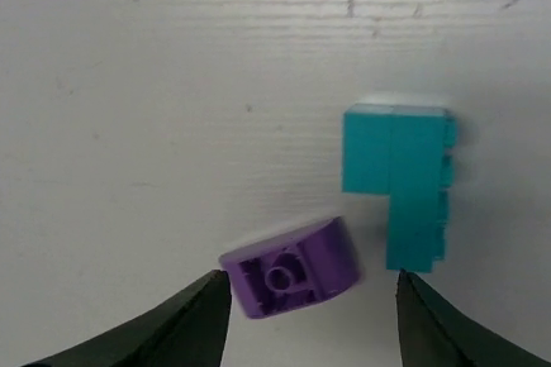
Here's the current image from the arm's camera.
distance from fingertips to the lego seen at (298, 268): 8.2cm.
